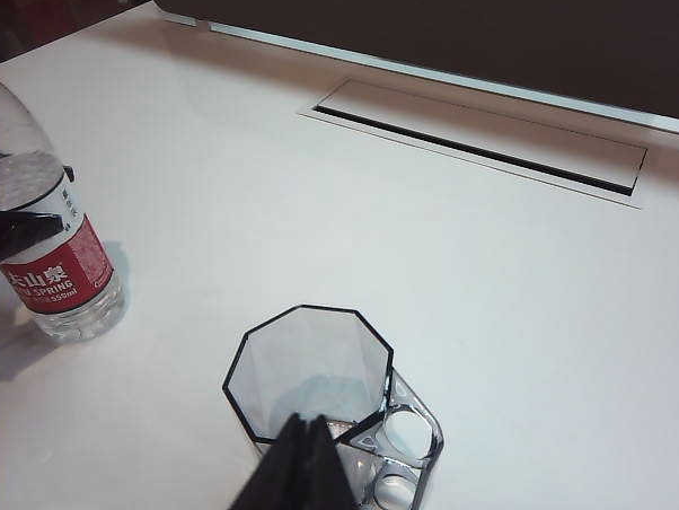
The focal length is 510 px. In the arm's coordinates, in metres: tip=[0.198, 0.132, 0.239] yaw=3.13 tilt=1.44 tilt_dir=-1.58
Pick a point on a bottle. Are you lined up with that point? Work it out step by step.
Bottle: pixel (47, 249)
Where the gripper would land, going straight down: below the picture
Offset right in the picture: about -0.186 m
Offset up in the picture: about 0.186 m
Picture right, in the arm's axes = (cos(yaw), sin(yaw)) = (cos(3.13), sin(3.13)) = (-1.000, 0.012)
Picture up, in the arm's axes = (-sin(yaw), cos(yaw)) = (-0.012, -1.000)
Move = offset right * picture right + offset up * picture up = -0.186 * (-1.000, 0.012) + 0.186 * (-0.012, -1.000) = (0.184, -0.188) m
New position = tip + move = (0.198, 0.132) + (0.184, -0.188) = (0.382, -0.056) m
Length of the move = sqrt(0.184^2 + (-0.188)^2) = 0.263 m
Lined up (within 0.02 m)? 0.263 >= 0.02, so no
